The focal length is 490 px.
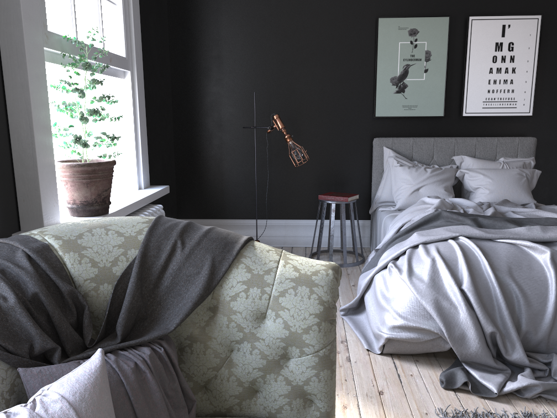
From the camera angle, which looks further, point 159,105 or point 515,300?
point 159,105

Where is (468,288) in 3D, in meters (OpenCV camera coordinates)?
(1.16, 0.49, 2.98)

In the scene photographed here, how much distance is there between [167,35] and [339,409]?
4.52m

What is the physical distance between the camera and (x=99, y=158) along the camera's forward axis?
327cm

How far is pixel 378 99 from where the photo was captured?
553 cm

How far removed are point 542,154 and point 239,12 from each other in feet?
12.4

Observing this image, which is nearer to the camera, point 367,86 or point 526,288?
point 526,288

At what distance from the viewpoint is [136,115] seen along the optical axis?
420 cm

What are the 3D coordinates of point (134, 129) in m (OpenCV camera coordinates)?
(-1.22, -0.67, 4.16)

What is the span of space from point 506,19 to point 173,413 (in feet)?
17.7

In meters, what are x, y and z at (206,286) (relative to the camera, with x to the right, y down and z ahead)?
(-0.26, 0.28, 1.74)

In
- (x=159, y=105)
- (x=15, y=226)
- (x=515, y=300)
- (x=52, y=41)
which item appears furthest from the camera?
(x=159, y=105)

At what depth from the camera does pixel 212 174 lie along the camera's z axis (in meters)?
5.84

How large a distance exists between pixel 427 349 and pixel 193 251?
1893mm

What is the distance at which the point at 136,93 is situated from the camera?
13.7 ft

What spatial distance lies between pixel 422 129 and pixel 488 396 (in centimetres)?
358

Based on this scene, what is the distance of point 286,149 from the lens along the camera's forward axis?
574 cm

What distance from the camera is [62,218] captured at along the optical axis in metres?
3.02

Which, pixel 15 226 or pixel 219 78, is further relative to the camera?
pixel 219 78

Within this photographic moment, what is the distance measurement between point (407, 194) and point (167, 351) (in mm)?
3787

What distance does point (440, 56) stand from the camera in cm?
541

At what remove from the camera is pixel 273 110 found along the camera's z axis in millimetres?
5669

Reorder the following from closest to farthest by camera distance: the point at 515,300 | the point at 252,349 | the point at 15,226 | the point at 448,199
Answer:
the point at 252,349
the point at 15,226
the point at 515,300
the point at 448,199
